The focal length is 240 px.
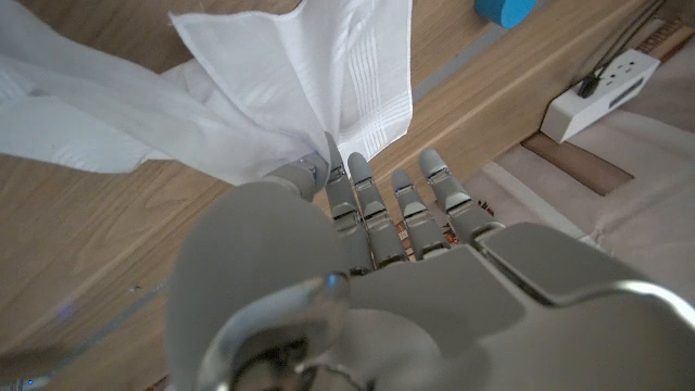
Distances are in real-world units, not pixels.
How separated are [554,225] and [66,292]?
68.7 cm

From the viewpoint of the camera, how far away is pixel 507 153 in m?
0.481

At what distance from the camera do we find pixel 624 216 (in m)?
0.354

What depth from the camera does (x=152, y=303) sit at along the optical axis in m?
0.380

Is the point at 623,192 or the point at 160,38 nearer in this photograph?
the point at 160,38

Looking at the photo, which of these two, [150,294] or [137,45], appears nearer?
[137,45]

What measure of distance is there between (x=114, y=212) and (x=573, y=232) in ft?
1.979

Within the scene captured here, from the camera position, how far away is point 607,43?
0.367 meters

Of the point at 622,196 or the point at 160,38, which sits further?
the point at 622,196

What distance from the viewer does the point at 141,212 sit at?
0.257 metres

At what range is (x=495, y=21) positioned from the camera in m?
0.229

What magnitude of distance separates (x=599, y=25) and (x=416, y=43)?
11.82 inches

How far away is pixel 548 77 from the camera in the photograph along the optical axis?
1.214ft

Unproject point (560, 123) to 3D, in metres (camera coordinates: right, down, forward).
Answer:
(0.381, -0.125, 0.421)

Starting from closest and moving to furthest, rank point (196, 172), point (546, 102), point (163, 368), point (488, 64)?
point (196, 172), point (488, 64), point (546, 102), point (163, 368)

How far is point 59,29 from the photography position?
0.145 m

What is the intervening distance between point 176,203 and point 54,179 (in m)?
0.088

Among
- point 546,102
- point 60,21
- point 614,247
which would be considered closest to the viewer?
point 60,21

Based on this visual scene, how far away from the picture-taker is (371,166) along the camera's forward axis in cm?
35.2

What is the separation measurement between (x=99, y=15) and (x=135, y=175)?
4.82 inches

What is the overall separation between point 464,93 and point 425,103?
62 mm

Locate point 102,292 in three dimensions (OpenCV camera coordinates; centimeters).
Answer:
(-31.7, 11.1, 31.9)

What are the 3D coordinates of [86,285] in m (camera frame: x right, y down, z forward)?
(-0.316, 0.095, 0.299)
